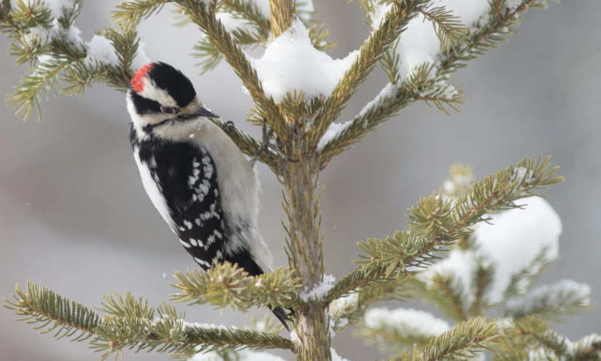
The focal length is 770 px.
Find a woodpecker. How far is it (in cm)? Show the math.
Position in the image: (196, 173)
Opposite edges: (139, 68), (286, 327)
Span in the image = √((286 − 139)² + (327 − 68)²) = 298 px
Real span ≈ 15.3 cm
Distance = focal length × real span ÷ span in the image = 770 × 15.3 ÷ 298 = 39.5 cm
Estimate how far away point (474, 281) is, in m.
0.353
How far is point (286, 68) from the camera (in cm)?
30.6
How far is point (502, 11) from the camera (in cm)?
30.4
